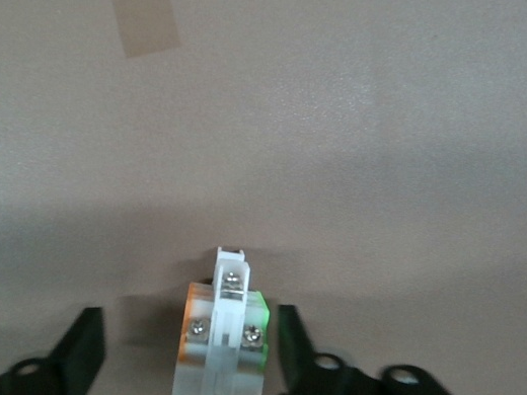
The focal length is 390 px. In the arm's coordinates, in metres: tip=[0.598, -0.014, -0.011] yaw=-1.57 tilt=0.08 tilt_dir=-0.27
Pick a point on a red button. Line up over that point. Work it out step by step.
Red button: at (222, 352)
Going straight down, the gripper lands at: (191, 323)
Offset right in the image ≈ 0.012 m
Offset up in the image ≈ 0.001 m
Image right, in the arm's axes = (cos(yaw), sin(yaw)) = (cos(-1.57), sin(-1.57)) = (0.001, -1.000)
Image up, in the arm's axes = (-sin(yaw), cos(yaw)) = (1.000, 0.001)
Move = offset right * image right + offset up * image up = 0.012 * (0.001, -1.000) + 0.001 * (1.000, 0.001) = (0.001, -0.012) m
Goal = tip + move = (0.598, -0.014) + (0.001, -0.012) = (0.599, -0.026) m
Distance to move = sqrt(0.001^2 + (-0.012)^2) = 0.012 m
Lined up before moving (within 0.02 m)? 0.012 < 0.02, so yes
